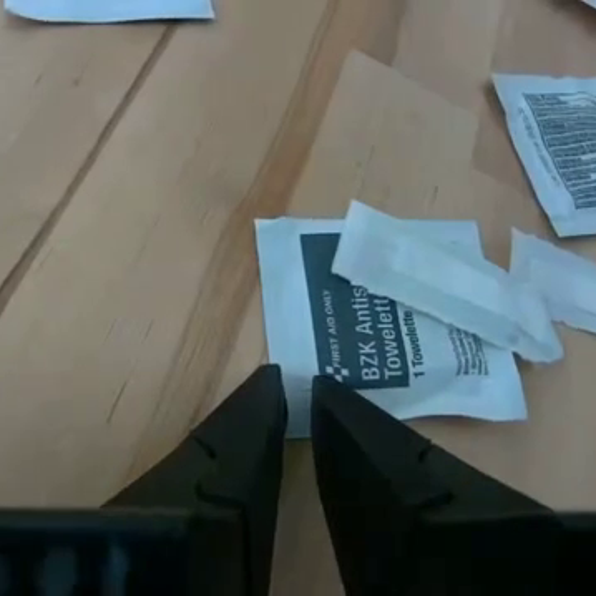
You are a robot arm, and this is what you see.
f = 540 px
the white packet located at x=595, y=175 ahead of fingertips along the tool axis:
6.9 cm
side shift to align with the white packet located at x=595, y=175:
9.8 cm right
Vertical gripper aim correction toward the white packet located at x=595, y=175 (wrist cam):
Up
